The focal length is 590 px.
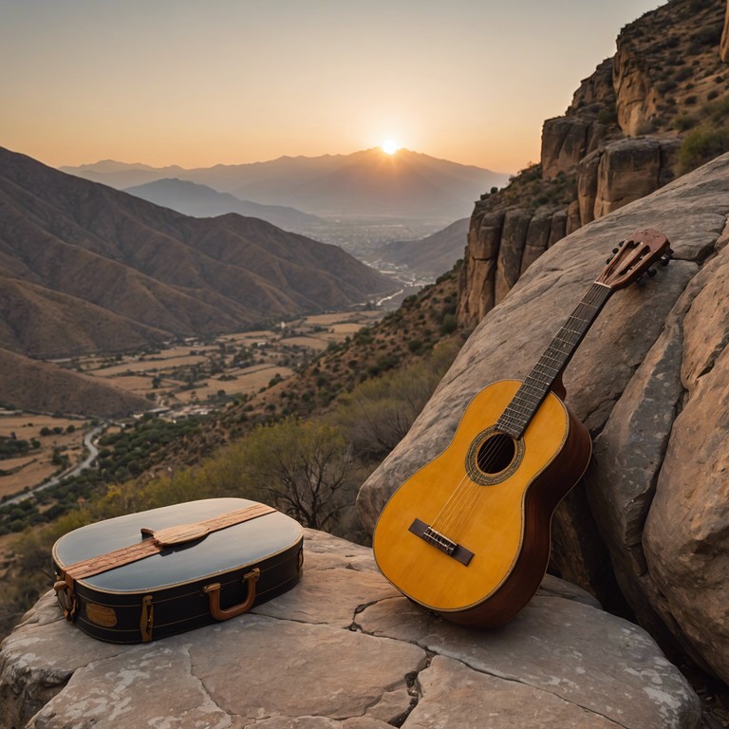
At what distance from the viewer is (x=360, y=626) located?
383 cm

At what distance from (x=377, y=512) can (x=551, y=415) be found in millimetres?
2021

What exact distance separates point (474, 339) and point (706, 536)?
3814mm

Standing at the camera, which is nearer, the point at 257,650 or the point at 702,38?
the point at 257,650

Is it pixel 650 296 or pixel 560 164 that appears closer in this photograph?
pixel 650 296

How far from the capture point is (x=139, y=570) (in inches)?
148

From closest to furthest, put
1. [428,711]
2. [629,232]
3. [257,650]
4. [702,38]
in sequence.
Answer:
[428,711] < [257,650] < [629,232] < [702,38]

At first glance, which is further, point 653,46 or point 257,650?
point 653,46

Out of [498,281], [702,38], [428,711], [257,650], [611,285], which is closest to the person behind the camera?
[428,711]

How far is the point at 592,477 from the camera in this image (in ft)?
13.3

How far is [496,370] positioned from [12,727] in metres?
4.24

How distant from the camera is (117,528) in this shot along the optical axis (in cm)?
443

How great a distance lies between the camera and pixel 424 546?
3814 millimetres

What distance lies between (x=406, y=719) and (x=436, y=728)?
0.56ft

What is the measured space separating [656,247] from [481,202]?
105 feet

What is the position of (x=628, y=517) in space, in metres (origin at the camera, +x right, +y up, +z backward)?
(1.62, -0.94, -3.64)

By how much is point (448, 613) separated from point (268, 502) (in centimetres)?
957

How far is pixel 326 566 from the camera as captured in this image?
493cm

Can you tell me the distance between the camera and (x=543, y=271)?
634 cm

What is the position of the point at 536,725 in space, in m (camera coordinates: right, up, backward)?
(0.81, -1.69, -2.79)

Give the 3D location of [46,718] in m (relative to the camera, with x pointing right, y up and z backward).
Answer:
(-1.61, -1.78, -3.00)

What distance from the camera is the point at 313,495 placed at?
470 inches

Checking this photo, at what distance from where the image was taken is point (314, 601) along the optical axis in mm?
4215
